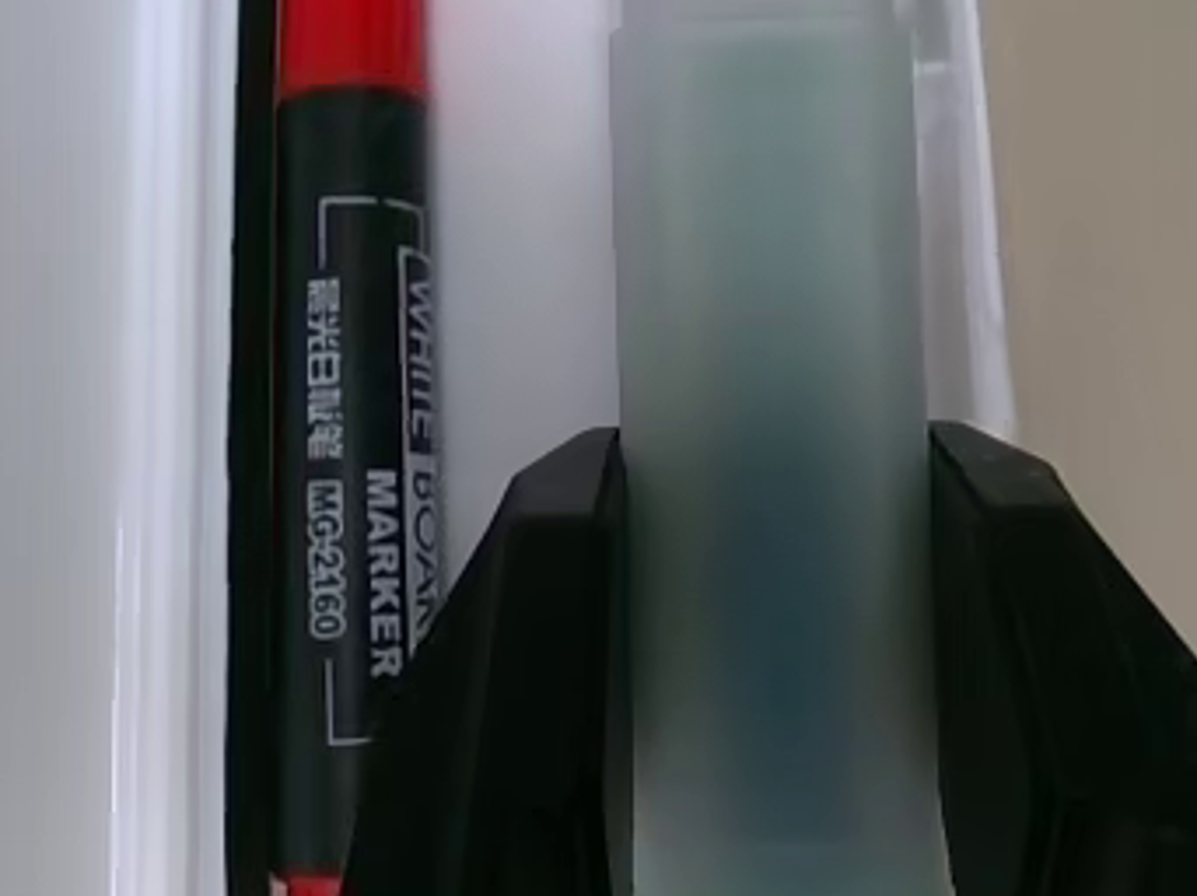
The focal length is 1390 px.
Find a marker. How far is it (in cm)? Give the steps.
Position in the image: (358, 386)
Endpoints: (278, 388), (432, 388)
Span in the image = 432 − 278 = 154 px
True span ≈ 1.7 cm
Depth = focal length × true span / span in the image = 1390 × 1.7 / 154 = 15.3 cm
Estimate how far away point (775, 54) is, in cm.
11.1
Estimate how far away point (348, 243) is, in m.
0.16
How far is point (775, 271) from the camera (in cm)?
10.9
